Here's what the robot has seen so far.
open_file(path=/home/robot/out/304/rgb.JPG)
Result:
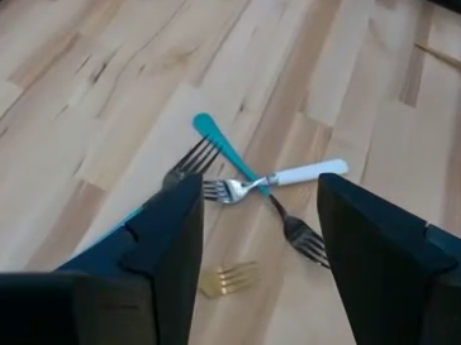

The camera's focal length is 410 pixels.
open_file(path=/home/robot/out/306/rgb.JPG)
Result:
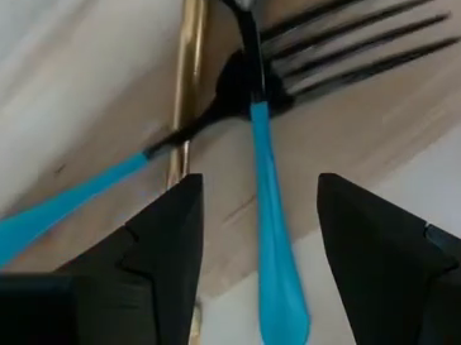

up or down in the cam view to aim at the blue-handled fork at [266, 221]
down
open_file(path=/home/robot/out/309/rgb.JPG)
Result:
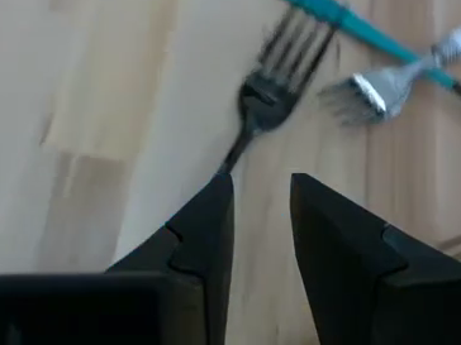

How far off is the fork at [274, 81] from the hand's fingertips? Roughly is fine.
9 cm
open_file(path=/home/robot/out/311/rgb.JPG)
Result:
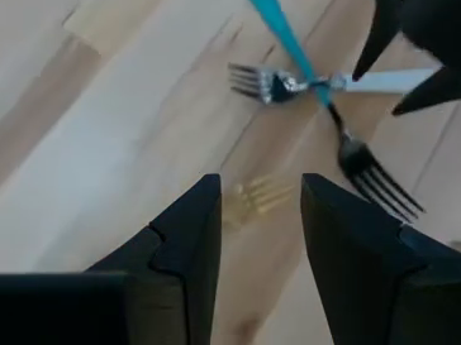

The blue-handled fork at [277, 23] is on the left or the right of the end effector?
right
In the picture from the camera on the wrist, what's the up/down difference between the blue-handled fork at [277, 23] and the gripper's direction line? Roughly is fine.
up 2 cm
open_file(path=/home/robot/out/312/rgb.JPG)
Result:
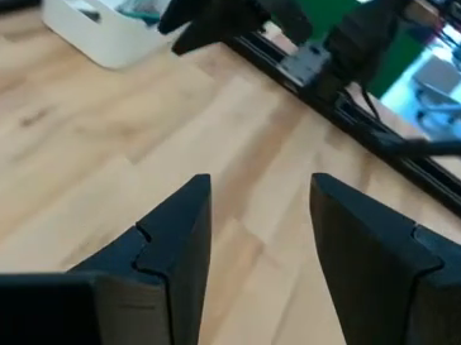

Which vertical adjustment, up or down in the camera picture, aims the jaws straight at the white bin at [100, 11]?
up
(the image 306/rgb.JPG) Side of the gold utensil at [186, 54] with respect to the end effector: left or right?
left
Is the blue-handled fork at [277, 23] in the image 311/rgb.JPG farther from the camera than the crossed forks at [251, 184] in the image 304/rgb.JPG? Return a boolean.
false
